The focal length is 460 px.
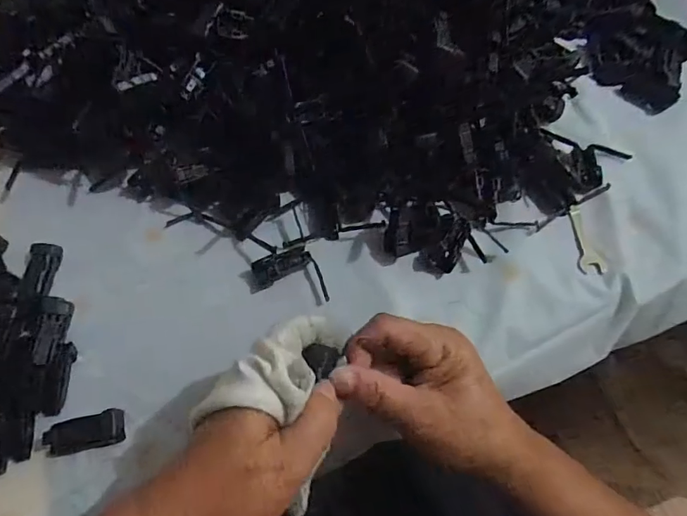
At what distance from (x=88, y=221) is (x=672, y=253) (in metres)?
0.484

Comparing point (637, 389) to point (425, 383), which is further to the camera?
point (637, 389)

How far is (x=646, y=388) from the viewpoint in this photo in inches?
24.19

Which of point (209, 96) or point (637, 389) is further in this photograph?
point (637, 389)

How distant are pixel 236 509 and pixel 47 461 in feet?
0.572

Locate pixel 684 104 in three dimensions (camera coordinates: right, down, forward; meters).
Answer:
(0.334, -0.151, 0.485)

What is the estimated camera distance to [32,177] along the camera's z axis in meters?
0.392

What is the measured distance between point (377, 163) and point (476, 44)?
0.380 feet

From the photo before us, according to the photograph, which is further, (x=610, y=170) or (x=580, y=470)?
(x=610, y=170)

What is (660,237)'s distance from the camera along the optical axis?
1.333 ft

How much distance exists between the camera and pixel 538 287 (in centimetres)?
37.8

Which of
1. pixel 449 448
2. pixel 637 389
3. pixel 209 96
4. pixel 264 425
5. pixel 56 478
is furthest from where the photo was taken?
pixel 637 389

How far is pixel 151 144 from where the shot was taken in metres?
0.376

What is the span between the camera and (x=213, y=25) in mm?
360

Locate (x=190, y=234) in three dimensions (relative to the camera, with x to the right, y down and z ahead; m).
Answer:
(-0.129, -0.020, 0.378)

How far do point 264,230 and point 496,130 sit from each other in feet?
0.699

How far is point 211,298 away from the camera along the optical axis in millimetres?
354

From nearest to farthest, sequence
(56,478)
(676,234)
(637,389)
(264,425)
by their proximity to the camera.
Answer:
(264,425), (56,478), (676,234), (637,389)

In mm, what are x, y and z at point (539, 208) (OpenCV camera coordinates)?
(166, -43, 411)

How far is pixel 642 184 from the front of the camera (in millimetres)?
430

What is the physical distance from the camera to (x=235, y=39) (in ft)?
1.191

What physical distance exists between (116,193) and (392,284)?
25.3cm

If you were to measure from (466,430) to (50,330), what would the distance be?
0.283 metres
